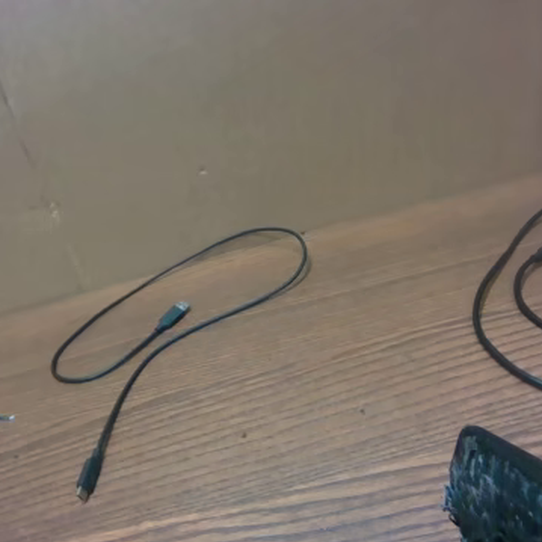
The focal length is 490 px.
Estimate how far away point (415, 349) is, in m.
0.381
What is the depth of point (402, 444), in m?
0.306
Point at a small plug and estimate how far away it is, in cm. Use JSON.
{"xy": [94, 462], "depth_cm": 35.9}
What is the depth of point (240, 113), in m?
0.573
